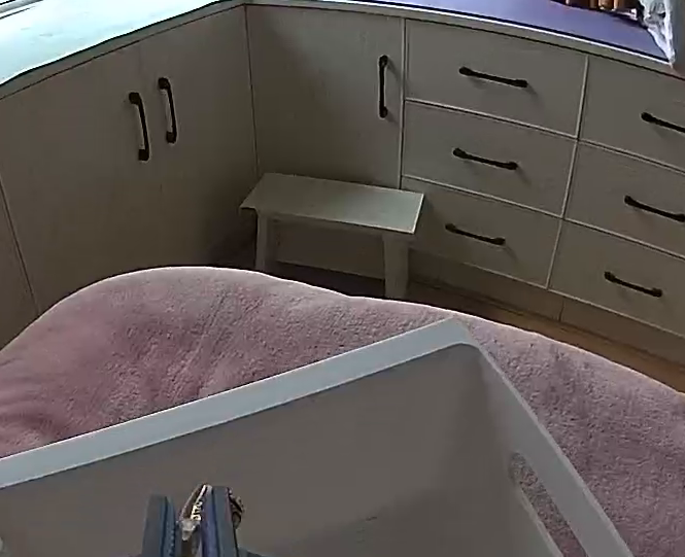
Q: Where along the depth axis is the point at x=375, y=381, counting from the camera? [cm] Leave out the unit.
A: 23.5
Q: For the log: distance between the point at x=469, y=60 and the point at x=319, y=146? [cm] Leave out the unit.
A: 40.2
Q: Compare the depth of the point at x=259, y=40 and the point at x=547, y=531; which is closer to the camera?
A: point at x=547, y=531
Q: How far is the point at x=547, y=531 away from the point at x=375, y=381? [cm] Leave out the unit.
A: 8.9
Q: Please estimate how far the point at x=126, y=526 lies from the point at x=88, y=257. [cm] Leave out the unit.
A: 88.2
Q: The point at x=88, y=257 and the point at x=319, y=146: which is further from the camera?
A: point at x=319, y=146
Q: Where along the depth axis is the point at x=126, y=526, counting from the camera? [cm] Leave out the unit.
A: 22.2
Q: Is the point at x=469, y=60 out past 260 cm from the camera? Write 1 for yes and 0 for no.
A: 0
